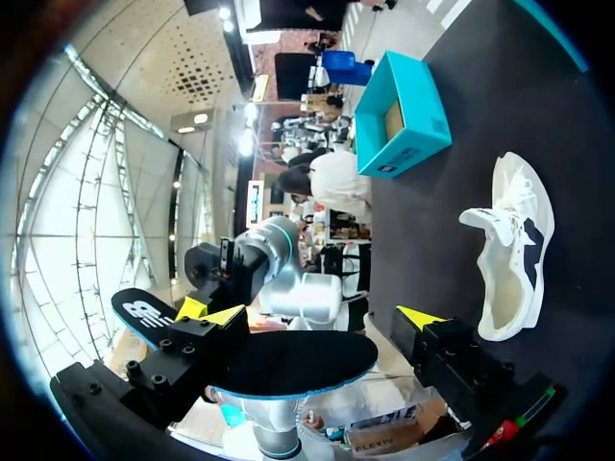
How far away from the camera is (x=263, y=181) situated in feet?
19.53

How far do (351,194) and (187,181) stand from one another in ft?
20.04

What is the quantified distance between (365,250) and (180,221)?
5.79m

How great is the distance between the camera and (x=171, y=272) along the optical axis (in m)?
4.60

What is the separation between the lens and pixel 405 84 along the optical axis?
0.36 meters

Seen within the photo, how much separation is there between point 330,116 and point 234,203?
162.10 inches

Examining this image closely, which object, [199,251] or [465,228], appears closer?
[199,251]

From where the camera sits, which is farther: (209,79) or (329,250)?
(209,79)

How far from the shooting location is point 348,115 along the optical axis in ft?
12.65

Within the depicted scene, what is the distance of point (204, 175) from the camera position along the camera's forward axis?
5.47 m

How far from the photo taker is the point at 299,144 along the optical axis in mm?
4264

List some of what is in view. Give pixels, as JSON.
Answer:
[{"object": "white shoe", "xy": [504, 260]}, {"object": "blue insole", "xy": [289, 363]}]

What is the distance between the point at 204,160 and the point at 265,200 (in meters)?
2.48

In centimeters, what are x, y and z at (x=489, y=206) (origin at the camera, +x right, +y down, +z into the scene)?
(33.0, -5.7, 29.2)

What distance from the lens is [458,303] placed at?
37.1 cm

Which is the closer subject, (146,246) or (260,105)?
(146,246)

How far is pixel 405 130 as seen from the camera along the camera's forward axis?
0.37 m

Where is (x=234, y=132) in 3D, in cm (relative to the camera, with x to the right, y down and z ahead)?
(-272.0, -329.6, 538.2)
